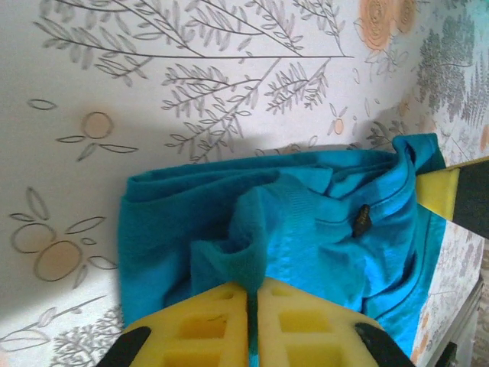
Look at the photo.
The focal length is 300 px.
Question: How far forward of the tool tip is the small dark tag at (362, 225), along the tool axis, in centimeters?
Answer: ~7.3 cm

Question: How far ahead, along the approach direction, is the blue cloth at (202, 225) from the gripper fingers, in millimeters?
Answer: ~23 mm

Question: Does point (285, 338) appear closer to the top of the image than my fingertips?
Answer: no

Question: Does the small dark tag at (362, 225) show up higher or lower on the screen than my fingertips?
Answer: higher

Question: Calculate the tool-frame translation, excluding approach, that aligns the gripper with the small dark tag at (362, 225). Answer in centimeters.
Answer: 6.4 cm right; 2.3 cm down

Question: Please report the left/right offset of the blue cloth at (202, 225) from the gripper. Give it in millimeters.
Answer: 18 mm left

